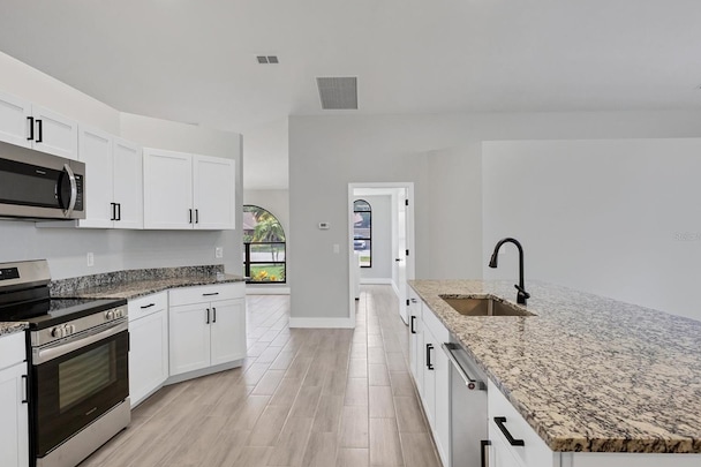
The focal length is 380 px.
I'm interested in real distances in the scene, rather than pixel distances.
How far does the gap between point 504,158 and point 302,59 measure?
264 centimetres

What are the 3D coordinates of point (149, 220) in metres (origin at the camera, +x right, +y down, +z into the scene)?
(-1.78, -0.11, 3.34)

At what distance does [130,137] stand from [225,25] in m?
1.40

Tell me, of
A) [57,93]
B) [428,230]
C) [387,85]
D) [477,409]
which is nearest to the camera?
[477,409]

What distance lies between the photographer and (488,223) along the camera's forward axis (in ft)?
15.3

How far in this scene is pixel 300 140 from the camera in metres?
5.36

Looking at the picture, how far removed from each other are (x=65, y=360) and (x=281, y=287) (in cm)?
656

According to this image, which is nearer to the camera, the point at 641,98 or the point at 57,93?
the point at 57,93

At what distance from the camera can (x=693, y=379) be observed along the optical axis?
101cm

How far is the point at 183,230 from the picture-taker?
3763mm

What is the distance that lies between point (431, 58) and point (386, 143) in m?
1.75

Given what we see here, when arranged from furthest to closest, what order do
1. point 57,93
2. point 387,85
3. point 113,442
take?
point 387,85 → point 57,93 → point 113,442

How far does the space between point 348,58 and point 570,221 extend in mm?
3255

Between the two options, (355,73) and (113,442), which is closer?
(113,442)

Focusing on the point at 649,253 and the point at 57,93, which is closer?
the point at 57,93

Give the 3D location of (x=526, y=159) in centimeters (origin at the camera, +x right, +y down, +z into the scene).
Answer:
(213, -90, 465)

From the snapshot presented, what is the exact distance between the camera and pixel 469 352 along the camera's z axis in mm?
1318

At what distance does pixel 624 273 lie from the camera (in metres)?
4.63

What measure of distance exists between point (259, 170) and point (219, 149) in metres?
3.97

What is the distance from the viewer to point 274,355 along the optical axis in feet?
13.2

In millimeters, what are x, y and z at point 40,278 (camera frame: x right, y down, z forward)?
(-2093, 304, 2538)

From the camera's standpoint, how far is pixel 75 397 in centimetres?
203

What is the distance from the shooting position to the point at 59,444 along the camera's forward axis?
1915mm
